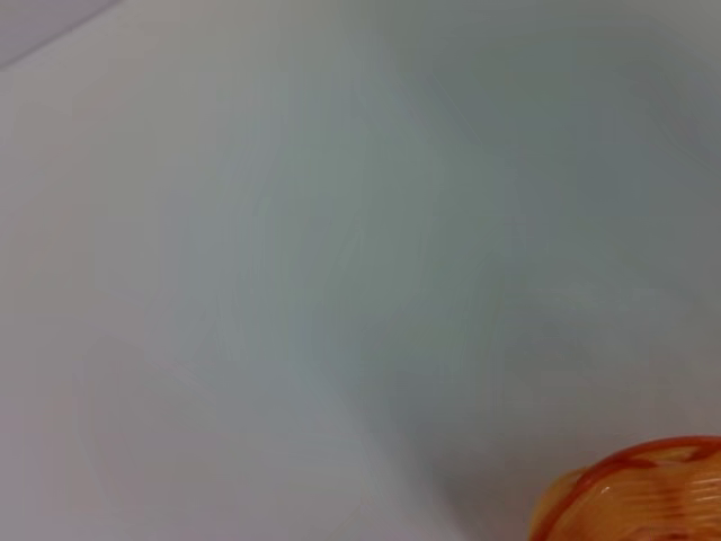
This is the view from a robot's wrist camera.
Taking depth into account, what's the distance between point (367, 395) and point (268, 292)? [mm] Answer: Somewhere around 50 mm.
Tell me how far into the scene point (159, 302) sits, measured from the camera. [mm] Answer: The camera is 238 mm from point (159, 302).
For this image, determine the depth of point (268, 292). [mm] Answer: I'd say 241 mm.
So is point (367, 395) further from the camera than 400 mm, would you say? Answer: nope
